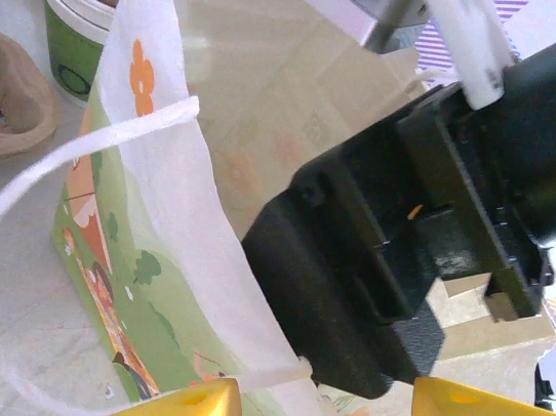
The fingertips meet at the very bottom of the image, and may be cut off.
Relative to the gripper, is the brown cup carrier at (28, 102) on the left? Yes.
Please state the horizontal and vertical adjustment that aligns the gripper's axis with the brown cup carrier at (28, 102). 215mm left, then 40mm up.
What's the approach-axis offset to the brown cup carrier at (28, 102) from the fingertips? ~240mm.
